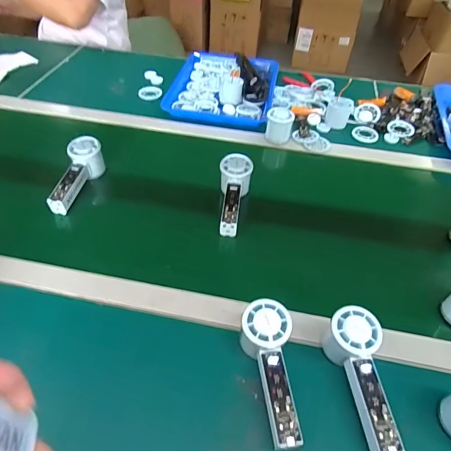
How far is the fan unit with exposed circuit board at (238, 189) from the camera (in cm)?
63.5
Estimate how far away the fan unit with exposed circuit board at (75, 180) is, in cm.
66.0
